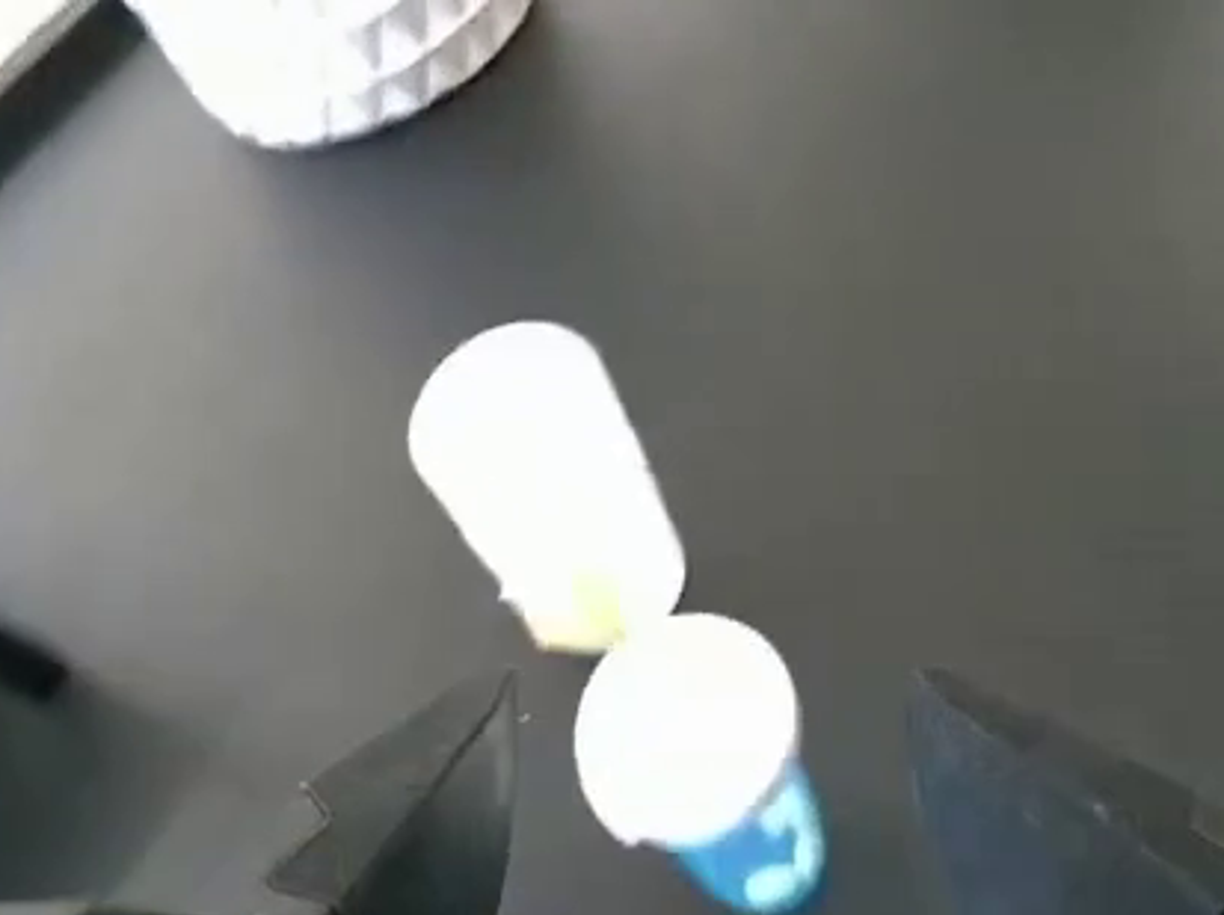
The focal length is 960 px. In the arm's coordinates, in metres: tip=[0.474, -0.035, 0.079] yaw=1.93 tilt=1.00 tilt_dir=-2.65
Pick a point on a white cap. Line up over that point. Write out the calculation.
White cap: at (703, 753)
Where the gripper would land: (725, 739)
Offset right in the image ≈ -0.003 m
Offset up in the image ≈ -0.002 m
Image right, in the arm's axes = (cos(yaw), sin(yaw)) = (cos(1.93), sin(1.93)) = (-0.352, 0.936)
Image up, in the arm's axes = (-sin(yaw), cos(yaw)) = (-0.936, -0.352)
Move = offset right × image right + offset up × image up = -0.003 × (-0.352, 0.936) + (-0.002) × (-0.936, -0.352) = (0.003, -0.002) m
New position = tip + move = (0.474, -0.035) + (0.003, -0.002) = (0.477, -0.037) m
Distance to move = √(0.003² + (-0.002)²) = 0.004 m
Already lined up (within 0.02 m)? 0.004 < 0.02, so yes
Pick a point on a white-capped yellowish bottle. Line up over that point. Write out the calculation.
White-capped yellowish bottle: at (546, 484)
Where the gripper would land: (725, 739)
Offset right in the image ≈ -0.025 m
Offset up in the image ≈ 0.046 m
Image right, in the arm's axes = (cos(yaw), sin(yaw)) = (cos(1.93), sin(1.93)) = (-0.352, 0.936)
Image up, in the arm's axes = (-sin(yaw), cos(yaw)) = (-0.936, -0.352)
Move = offset right × image right + offset up × image up = -0.025 × (-0.352, 0.936) + 0.046 × (-0.936, -0.352) = (-0.034, -0.040) m
New position = tip + move = (0.474, -0.035) + (-0.034, -0.040) = (0.440, -0.075) m
Distance to move = √((-0.034)² + (-0.040)²) = 0.052 m
Already lined up (within 0.02 m)? 0.052 ≥ 0.02, so no
